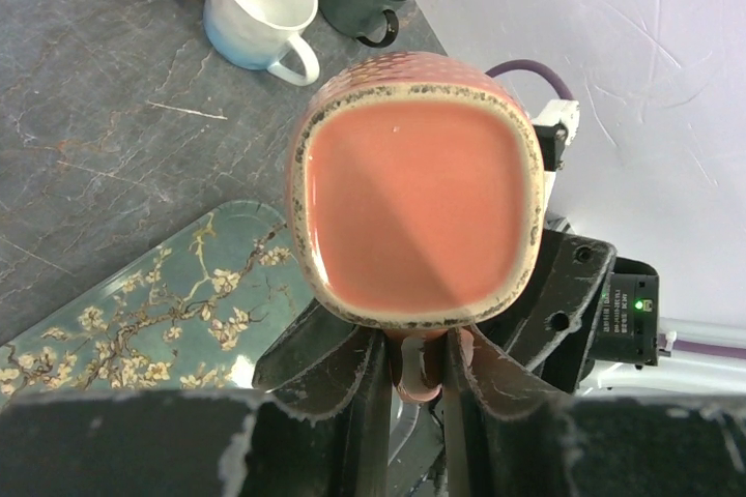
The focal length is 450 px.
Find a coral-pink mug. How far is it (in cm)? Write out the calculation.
Location: (417, 166)
Opposite edges: (288, 191), (542, 191)
Apparent span = 542 - 288 = 254 px
True span ~ 5.0 cm
Depth = focal length * true span / apparent span = 450 * 5.0 / 254 = 8.9 cm
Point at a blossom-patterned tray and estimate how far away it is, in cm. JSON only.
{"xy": [172, 326], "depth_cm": 38.0}
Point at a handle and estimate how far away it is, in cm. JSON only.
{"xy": [294, 78], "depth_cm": 45.1}
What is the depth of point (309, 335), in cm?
19.9
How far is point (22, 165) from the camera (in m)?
0.342
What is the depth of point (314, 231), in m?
0.088
